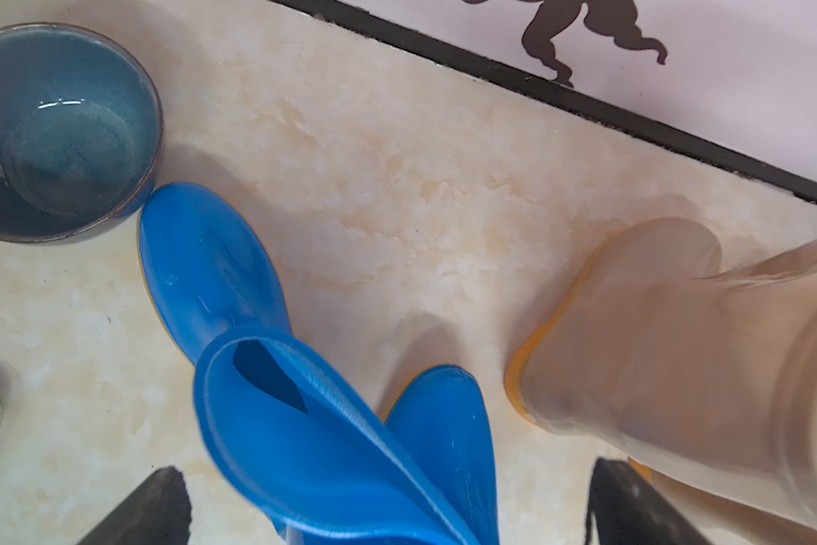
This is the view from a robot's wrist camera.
Operator: if the hand moves 100 millimetres straight ahead, does it still fall short of the beige rain boot
(Y/N)
Robot: N
Operator: if the hand moves 500 millimetres straight ahead, does it still fall short of the grey-blue bowl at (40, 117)
(Y/N)
Robot: N
Operator: Left or right: which way must the jaws travel to line up with the beige rain boot?
Robot: Right
Operator: I need to center on the grey-blue bowl. Shift left or right?
Robot: Left
